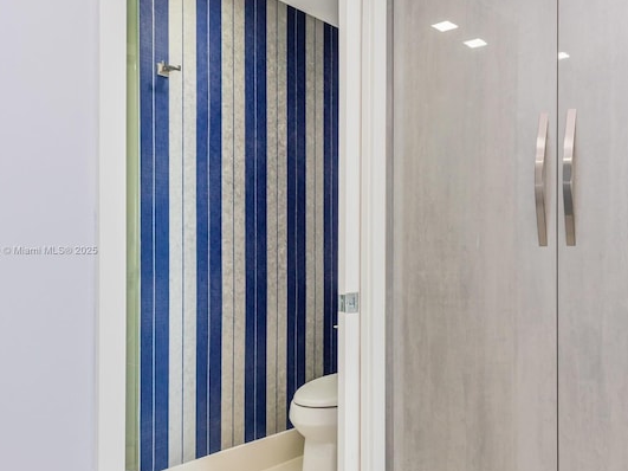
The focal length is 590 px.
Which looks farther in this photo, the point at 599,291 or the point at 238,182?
the point at 238,182

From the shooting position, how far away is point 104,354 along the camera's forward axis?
3.98 ft

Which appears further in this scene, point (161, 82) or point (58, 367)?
point (161, 82)

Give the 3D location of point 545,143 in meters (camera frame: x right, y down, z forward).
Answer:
(0.62, -0.24, 1.55)

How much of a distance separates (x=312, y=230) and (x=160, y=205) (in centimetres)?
95

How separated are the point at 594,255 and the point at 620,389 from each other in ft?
1.12

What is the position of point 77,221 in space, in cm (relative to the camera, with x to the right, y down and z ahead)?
(-48, -3, 120)

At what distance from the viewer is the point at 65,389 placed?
118cm

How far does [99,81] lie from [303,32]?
6.68 feet

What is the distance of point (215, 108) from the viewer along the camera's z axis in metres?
2.66

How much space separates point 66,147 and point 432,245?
1.06m

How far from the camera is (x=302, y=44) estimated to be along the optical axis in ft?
10.1

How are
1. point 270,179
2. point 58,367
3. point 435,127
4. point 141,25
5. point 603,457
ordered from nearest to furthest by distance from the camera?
1. point 58,367
2. point 603,457
3. point 435,127
4. point 141,25
5. point 270,179

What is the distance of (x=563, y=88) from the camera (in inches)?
60.8

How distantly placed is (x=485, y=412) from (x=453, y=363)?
162 mm

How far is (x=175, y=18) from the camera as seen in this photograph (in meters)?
2.51

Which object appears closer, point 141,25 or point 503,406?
point 503,406

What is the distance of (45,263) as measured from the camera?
3.81ft

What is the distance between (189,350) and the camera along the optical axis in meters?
2.55

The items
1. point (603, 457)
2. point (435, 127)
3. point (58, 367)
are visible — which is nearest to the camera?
point (58, 367)

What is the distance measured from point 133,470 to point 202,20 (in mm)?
1859

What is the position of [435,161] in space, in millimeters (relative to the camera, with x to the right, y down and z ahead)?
(370, -224, 1775)

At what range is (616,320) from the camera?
1.45 meters
